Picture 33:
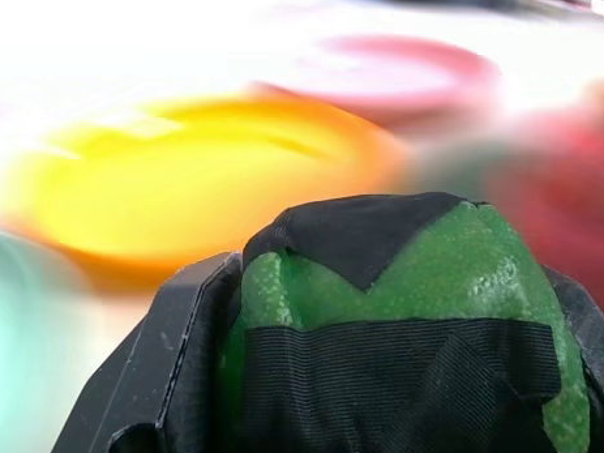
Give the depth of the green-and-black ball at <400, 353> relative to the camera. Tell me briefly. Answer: I'd estimate 2.5 in.
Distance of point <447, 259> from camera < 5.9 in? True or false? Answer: true
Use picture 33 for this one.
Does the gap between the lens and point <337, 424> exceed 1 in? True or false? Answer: true
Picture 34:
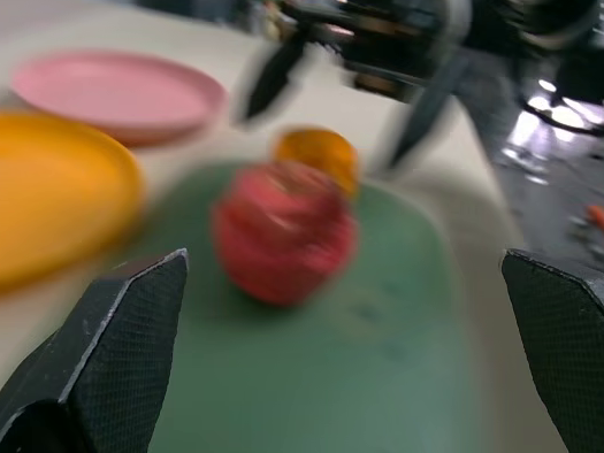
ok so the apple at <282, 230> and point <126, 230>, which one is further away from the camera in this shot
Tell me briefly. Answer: Farther: point <126, 230>
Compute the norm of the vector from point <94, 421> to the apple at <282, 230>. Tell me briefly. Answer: That's roughly 6.4 in.
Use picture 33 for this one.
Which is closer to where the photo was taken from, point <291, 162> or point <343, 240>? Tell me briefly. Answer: Closer: point <343, 240>
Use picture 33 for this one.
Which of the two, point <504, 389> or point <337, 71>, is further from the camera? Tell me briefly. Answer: The farther one is point <337, 71>.
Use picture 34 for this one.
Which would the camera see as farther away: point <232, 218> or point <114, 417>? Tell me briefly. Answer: The farther one is point <232, 218>.
